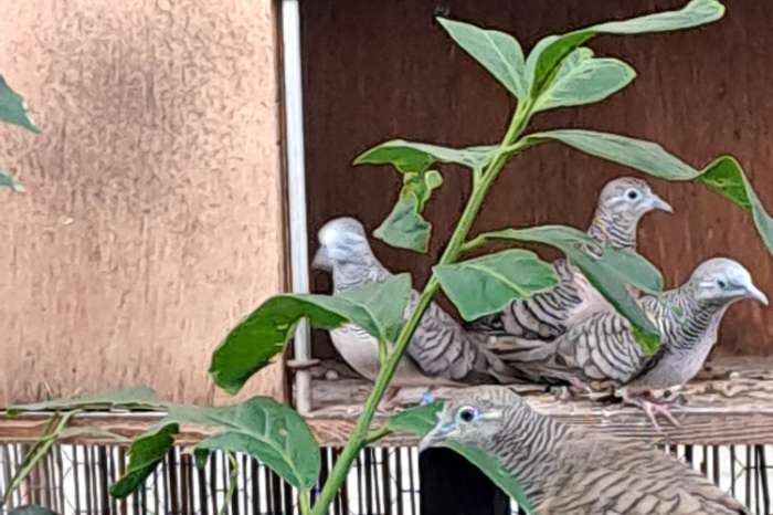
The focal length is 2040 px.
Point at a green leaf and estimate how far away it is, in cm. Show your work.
Location: (236, 434)
Endpoints: (130, 448), (311, 434)
Size in pixels = sqrt((311 - 130)^2 + (448 - 434)^2) = 182 px
Actual size ≈ 7.4 cm
Depth = focal length * actual size / size in pixels = 2040 * 7.4 / 182 = 82.9 cm
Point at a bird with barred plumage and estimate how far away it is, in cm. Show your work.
Location: (622, 348)
Endpoints: (531, 379), (763, 293)
Size in pixels = sqrt((763 - 531)^2 + (379 - 293)^2) = 247 px
Actual size ≈ 14.0 cm
Depth = focal length * actual size / size in pixels = 2040 * 14.0 / 247 = 115.6 cm
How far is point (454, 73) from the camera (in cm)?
136.3
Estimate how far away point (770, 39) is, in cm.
134.4
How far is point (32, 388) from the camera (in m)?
1.104
